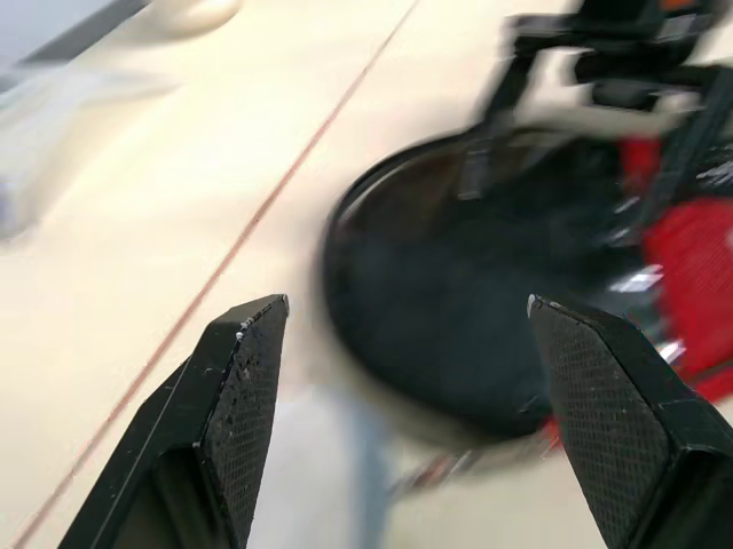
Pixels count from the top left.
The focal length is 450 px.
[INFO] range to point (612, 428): 6.9 centimetres
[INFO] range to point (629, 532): 6.5 centimetres
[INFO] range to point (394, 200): 25.3 centimetres
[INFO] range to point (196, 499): 6.1 centimetres
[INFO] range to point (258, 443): 7.9 centimetres
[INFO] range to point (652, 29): 18.0 centimetres
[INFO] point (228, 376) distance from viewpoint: 6.7 centimetres
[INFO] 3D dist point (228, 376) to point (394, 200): 19.8 centimetres
